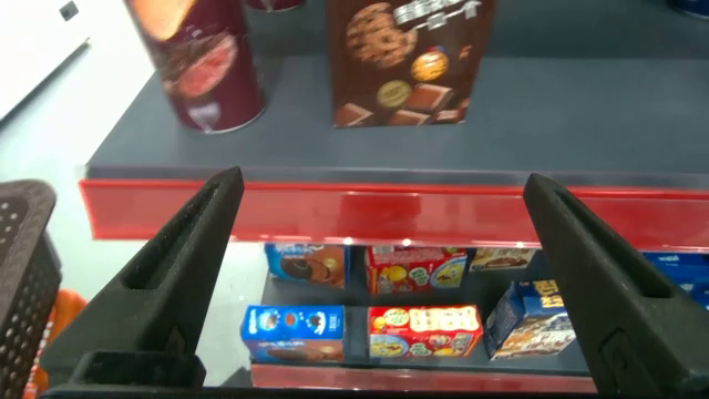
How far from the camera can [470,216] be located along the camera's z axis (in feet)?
0.72

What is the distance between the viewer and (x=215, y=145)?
22.9 cm

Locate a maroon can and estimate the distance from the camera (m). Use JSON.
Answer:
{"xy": [205, 61], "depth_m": 0.200}

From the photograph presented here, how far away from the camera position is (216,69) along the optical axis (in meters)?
0.21

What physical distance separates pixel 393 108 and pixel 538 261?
1.684 ft

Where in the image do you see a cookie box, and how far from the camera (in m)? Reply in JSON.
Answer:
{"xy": [404, 61], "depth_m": 0.205}

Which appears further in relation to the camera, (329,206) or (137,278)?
(329,206)

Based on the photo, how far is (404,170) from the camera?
213 mm

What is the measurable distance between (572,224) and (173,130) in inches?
9.24

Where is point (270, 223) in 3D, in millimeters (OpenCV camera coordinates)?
(-52, 12, 228)

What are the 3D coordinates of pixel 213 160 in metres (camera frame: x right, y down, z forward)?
(-0.086, -0.027, 0.220)

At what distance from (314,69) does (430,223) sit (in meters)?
0.15

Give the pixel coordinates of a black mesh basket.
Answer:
(22,289)

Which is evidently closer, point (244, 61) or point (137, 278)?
point (137, 278)

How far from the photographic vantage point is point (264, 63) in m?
0.29

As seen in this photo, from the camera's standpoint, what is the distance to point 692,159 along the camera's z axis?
0.22 meters

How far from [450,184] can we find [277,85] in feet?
0.49

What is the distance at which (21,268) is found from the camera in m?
0.25

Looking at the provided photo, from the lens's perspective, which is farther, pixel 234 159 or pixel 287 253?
pixel 287 253

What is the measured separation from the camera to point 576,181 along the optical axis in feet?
0.70
